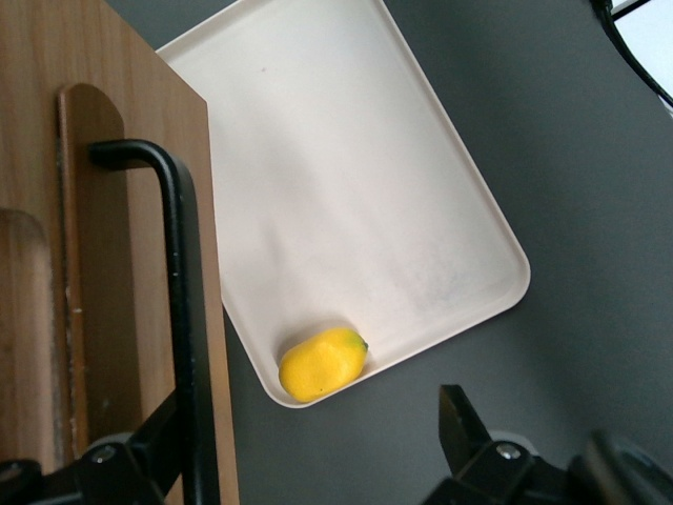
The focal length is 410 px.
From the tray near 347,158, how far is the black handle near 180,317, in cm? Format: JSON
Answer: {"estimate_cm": 29.1}
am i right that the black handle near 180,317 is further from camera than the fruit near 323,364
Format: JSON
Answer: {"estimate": false}
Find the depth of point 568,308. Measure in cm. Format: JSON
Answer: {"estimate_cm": 35.9}
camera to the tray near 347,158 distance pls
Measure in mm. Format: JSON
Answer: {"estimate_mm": 388}
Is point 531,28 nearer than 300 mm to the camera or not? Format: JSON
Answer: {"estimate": false}
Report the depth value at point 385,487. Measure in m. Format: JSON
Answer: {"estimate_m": 0.378}
